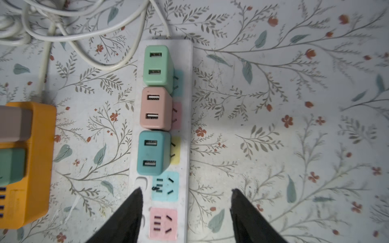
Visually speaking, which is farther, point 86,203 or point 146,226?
point 86,203

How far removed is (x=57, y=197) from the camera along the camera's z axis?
0.208 m

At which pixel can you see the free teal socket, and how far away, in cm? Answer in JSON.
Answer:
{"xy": [165, 186], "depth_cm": 17.1}

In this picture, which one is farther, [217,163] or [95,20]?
[95,20]

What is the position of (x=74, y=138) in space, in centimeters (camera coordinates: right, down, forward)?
(-17.9, 3.0, 21.6)

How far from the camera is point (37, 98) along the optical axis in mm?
212

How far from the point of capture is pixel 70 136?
8.55 inches

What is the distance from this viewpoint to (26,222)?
0.180 m

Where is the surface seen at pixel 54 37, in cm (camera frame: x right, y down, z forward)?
(-20.8, -11.9, 21.3)

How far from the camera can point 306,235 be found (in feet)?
0.600

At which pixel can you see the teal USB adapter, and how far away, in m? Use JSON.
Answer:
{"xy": [152, 152], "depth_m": 0.131}

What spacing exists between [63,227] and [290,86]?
0.393 meters

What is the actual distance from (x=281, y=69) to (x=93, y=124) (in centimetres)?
30.3

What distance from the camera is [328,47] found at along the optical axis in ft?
0.683

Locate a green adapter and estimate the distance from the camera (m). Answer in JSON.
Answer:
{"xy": [156, 65], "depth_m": 0.140}

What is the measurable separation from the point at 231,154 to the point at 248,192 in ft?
0.179

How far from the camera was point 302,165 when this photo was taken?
0.193 metres

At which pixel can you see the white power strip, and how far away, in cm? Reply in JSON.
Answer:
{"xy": [186, 126], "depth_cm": 17.8}

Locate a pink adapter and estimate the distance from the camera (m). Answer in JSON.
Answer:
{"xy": [154, 108], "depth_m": 0.135}

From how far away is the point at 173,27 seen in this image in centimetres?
22.7

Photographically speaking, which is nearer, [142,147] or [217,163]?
[142,147]

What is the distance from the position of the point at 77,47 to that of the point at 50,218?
0.255 metres
